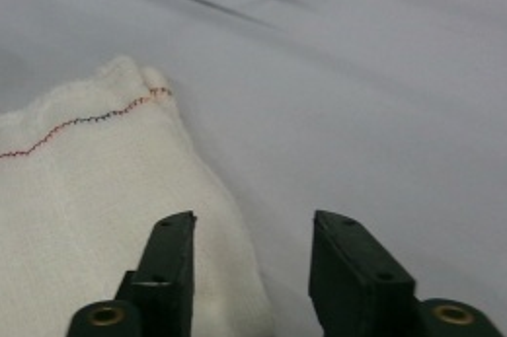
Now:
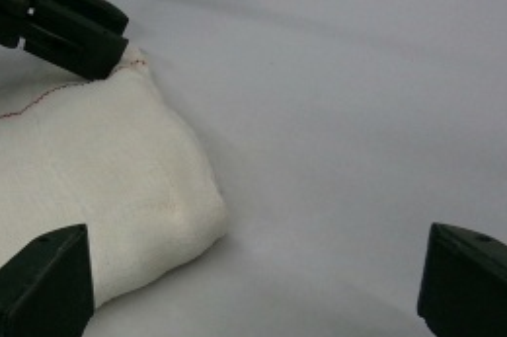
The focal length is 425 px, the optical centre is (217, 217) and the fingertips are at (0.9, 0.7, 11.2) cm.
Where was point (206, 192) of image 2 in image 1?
[250, 287]
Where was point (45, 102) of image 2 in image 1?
[56, 140]
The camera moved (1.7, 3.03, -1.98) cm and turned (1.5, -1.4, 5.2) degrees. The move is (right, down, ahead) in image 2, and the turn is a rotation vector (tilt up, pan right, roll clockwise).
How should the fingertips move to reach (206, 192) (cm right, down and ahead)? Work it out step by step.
Match in image 1: (250, 287)
Lens distortion: small
Without the rotation = (250, 287) rotated by (-1.5, 1.4, -5.2) degrees = (267, 295)
Shift in y = 295 - 192 = 103 px
Pixels from centre = 295 - 217 = 78 px
Depth = (focal length * move down - pixels from centre * move ahead) / shift = (425 * 3.03 - 78 * (-1.98)) / 103 = (1287.75 - (-154.44)) / 103 = 1442.19 / 103 = 14.0 cm
Right of the camera = (x - centre x) * depth / focal length = (206 - 217) * 14.0 / 425 = -0.4 cm
Down from the camera = (y - centre y) * depth / focal length = (192 - 217) * 14.0 / 425 = -0.8 cm
From the fingertips = (right, down, depth) - fingertips = (-0.4, -0.8, 14.0) - (0.9, 0.7, 11.2) = (-1.3, -1.5, 2.8) cm
Between the fingers? no
